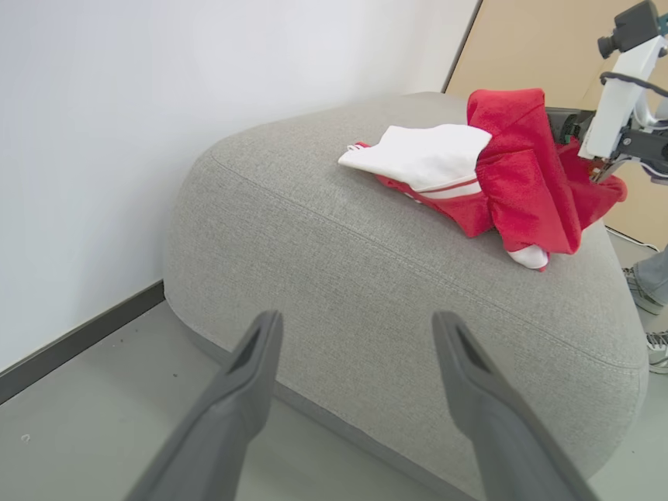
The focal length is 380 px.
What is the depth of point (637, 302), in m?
1.192
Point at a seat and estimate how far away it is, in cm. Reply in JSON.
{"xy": [372, 294], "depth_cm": 35.8}
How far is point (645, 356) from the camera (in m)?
0.362
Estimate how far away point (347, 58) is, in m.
0.800
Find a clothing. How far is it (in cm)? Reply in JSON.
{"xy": [529, 179], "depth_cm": 33.0}
